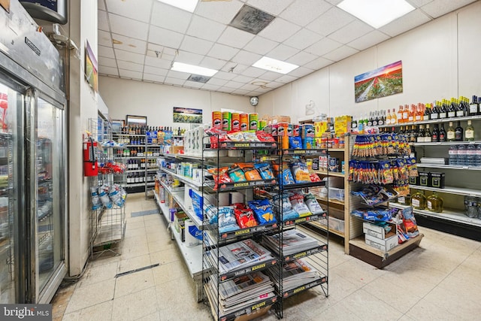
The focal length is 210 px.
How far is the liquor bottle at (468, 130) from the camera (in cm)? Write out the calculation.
Opposite edges: (469, 120), (469, 141)
Real size ≈ 33.5 cm
Size in the image = 141 − 120 = 21 px
Depth = focal length × real size ÷ size in the image = 210 × 33.5 ÷ 21 = 335.0 cm
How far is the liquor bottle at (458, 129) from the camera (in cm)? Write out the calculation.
Opposite edges: (459, 120), (459, 141)
Real size ≈ 33.8 cm
Size in the image = 141 − 120 = 21 px
Depth = focal length × real size ÷ size in the image = 210 × 33.8 ÷ 21 = 338.0 cm
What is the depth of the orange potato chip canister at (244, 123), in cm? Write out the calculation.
Opposite edges: (244, 113), (244, 130)
Real size ≈ 16.0 cm
Size in the image = 130 − 113 = 17 px
Depth = focal length × real size ÷ size in the image = 210 × 16.0 ÷ 17 = 197.6 cm
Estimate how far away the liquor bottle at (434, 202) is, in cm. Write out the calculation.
Opposite edges: (435, 192), (435, 212)
Real size ≈ 36.0 cm
Size in the image = 212 − 192 = 20 px
Depth = focal length × real size ÷ size in the image = 210 × 36.0 ÷ 20 = 378.0 cm
